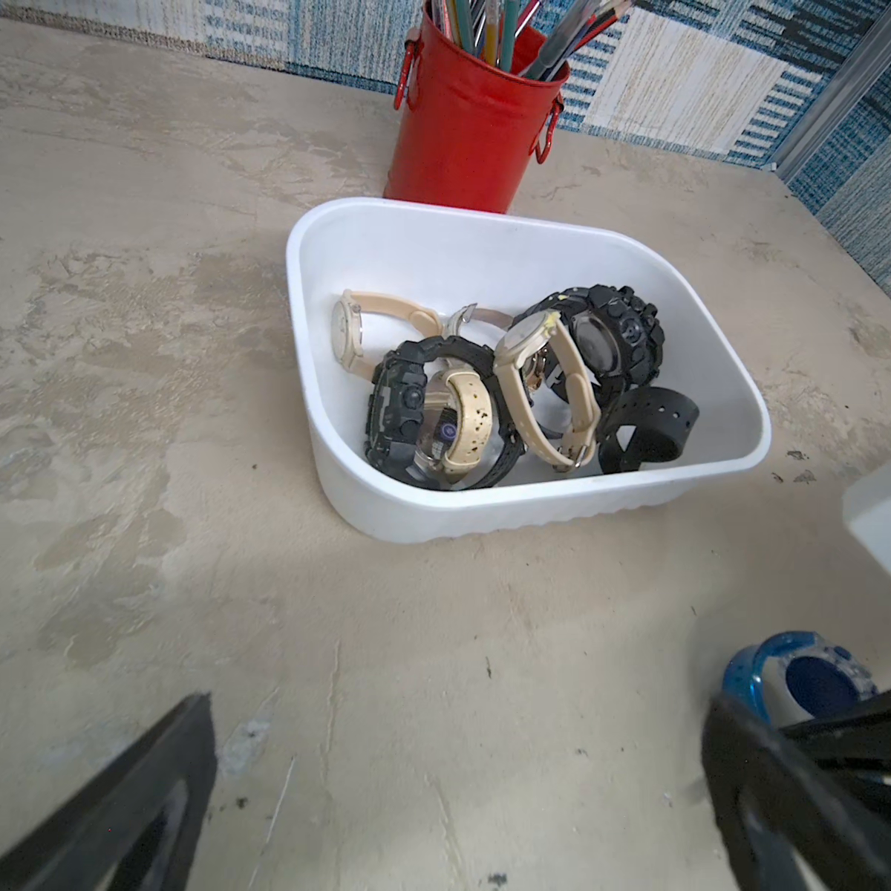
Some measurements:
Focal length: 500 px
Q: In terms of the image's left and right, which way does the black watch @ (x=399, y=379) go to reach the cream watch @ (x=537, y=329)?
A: Right
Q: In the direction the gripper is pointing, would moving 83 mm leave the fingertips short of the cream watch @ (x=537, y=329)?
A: Yes
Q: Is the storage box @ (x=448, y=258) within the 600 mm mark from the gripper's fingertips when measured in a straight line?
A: Yes
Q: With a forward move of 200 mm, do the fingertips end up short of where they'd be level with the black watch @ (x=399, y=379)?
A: No
